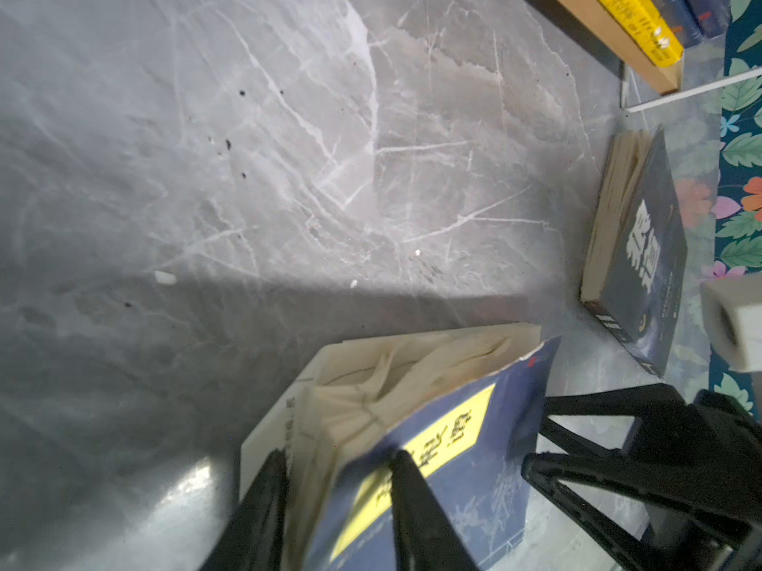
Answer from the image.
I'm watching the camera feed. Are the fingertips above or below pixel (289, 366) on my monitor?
Below
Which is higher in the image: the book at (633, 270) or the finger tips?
The book at (633, 270)
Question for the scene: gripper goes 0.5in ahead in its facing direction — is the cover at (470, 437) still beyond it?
Yes
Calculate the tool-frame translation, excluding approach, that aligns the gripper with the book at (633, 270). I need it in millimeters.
Right by 243mm, down by 34mm
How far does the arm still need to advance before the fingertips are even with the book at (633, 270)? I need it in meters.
0.192m
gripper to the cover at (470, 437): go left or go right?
Right
